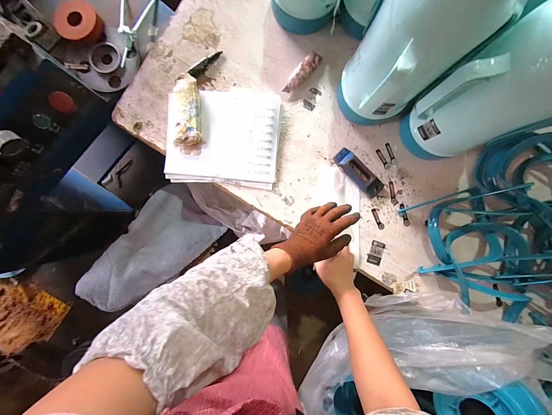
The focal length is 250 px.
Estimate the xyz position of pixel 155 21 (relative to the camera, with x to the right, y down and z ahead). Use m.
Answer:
(-0.299, -0.462, 0.628)

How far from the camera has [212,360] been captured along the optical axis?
0.250 meters

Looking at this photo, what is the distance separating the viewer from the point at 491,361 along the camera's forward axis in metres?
0.469

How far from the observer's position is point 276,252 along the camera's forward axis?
0.399m

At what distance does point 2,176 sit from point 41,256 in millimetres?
396

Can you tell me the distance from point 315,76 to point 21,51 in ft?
1.933

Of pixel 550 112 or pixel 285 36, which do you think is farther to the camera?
pixel 285 36

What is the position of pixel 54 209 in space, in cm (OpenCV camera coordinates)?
(-65.3, 0.5, 74.5)

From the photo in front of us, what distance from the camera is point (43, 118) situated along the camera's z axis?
541 millimetres

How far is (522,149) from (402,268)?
0.387 m

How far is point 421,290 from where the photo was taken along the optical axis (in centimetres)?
60.3

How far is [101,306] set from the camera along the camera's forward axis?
28.59 inches

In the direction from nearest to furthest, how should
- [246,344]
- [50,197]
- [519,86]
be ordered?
[246,344] < [519,86] < [50,197]

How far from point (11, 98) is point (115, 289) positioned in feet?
1.682

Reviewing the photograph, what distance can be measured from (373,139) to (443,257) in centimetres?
31.7

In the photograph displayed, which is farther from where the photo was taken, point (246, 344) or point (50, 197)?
point (50, 197)

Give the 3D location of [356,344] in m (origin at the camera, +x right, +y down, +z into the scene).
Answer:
(0.129, 0.220, 0.405)

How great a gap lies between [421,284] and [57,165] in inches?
36.96

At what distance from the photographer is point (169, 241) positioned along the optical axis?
2.432 ft

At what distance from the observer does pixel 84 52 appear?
601 mm

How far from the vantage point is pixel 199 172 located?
58.4 centimetres

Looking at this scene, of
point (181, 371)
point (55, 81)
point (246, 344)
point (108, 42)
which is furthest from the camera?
point (108, 42)

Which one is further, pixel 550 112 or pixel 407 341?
pixel 407 341
